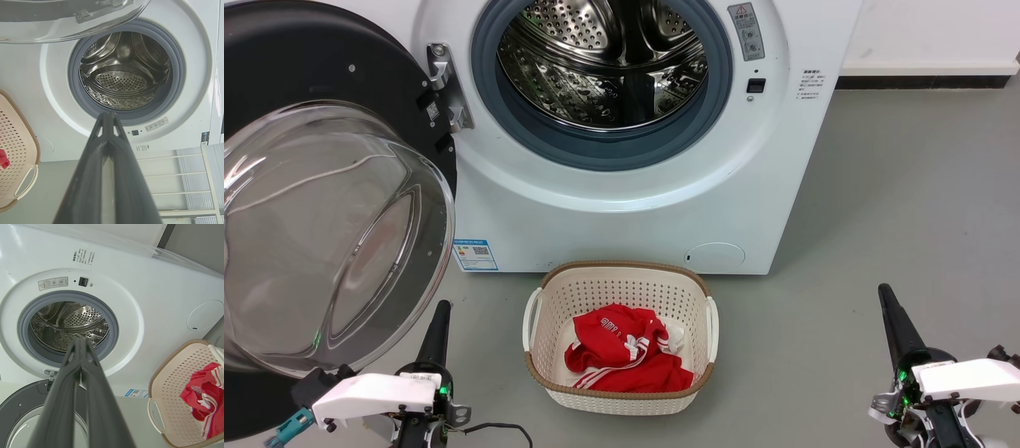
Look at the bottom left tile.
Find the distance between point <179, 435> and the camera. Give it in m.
0.531 meters.
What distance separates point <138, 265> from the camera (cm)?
39.4 centimeters.
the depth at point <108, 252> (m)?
0.359 meters.
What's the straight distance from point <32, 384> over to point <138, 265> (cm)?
55.0 centimeters.
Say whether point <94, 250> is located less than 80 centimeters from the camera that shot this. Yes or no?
Yes.
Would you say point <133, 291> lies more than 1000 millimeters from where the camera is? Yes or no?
No.
